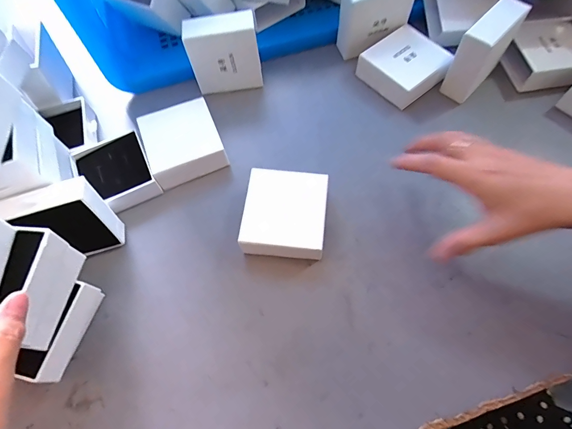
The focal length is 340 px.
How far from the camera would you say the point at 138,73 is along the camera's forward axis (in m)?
0.500

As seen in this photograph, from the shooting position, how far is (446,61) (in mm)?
439

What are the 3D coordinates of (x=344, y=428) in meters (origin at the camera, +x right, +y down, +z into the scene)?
(0.055, 0.201, 0.319)

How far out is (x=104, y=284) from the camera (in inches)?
15.26

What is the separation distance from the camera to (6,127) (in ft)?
1.033

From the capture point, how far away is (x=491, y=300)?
0.371m

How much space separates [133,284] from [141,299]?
21 millimetres

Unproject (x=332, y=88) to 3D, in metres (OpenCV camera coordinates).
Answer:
(0.069, -0.190, 0.511)

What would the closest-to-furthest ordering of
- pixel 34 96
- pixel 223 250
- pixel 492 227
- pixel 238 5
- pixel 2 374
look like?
pixel 2 374 → pixel 492 227 → pixel 223 250 → pixel 34 96 → pixel 238 5

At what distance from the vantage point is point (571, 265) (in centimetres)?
37.4

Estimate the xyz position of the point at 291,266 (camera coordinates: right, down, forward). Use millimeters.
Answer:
(6, 59, 383)

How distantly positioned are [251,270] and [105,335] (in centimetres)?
17.1

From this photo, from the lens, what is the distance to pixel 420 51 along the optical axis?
0.460 meters

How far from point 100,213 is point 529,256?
475mm

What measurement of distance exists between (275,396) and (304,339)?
6.0cm

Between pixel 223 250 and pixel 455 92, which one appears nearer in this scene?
pixel 223 250

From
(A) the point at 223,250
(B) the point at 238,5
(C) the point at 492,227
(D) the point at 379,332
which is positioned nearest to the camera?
(C) the point at 492,227

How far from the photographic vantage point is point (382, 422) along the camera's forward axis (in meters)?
0.321

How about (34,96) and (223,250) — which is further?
(34,96)

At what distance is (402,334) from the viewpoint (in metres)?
0.353

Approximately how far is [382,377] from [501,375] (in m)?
0.116

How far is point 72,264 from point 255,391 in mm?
212
